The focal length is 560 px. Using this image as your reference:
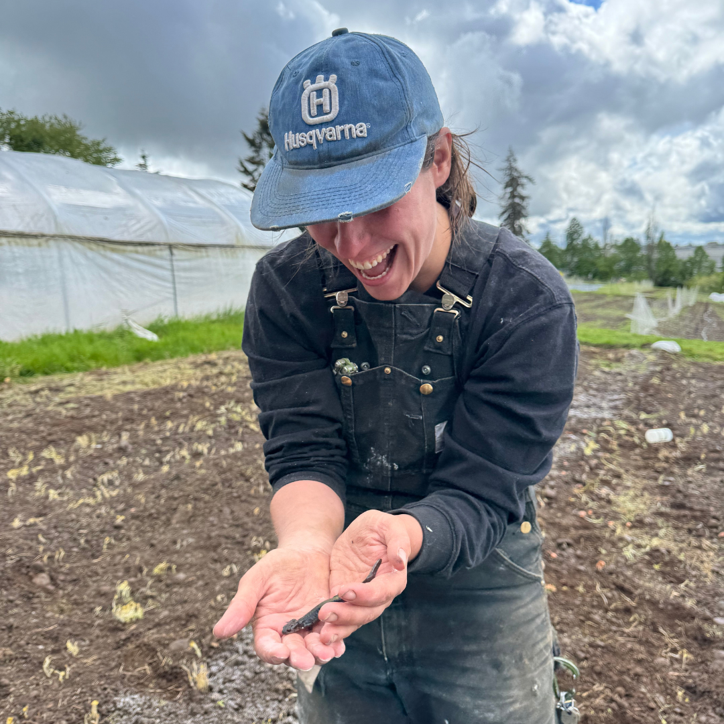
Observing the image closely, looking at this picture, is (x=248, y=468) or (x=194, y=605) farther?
(x=248, y=468)

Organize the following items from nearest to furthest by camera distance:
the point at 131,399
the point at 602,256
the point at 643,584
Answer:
the point at 643,584, the point at 131,399, the point at 602,256

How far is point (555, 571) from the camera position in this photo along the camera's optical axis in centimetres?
285

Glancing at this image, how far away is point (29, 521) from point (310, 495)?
2.67m

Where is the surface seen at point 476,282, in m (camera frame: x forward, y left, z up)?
(1.44, -0.30, 0.20)

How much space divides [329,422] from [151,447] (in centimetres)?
337

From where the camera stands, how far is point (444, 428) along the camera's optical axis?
155cm

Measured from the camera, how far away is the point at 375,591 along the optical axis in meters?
1.12

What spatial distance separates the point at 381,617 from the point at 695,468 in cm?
343

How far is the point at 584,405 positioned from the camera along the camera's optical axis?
5680 mm

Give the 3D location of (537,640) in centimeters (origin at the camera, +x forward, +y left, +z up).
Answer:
(152, -48, -75)

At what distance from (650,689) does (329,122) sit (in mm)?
2328

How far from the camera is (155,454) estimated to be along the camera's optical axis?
4402mm

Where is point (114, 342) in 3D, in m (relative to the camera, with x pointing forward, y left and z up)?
(8.26, 3.64, 0.29)

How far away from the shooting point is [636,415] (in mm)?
5250

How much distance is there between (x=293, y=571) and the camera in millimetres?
1341

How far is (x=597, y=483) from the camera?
387 centimetres

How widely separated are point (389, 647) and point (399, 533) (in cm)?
47

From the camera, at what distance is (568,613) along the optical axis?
8.39 ft

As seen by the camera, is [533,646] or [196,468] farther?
[196,468]

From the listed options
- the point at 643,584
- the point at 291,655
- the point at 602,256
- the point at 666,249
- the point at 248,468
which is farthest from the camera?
the point at 602,256

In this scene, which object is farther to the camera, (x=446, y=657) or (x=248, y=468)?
(x=248, y=468)

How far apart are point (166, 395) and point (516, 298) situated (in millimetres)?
5062
